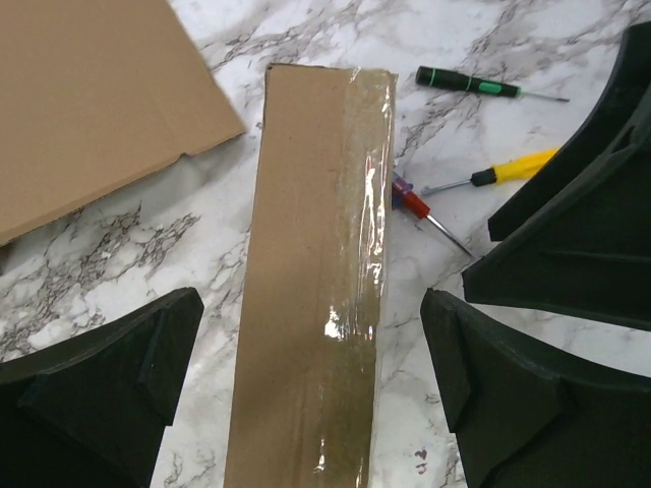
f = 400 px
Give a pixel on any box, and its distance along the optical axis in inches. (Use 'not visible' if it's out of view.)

x=305, y=305, 6.8 in

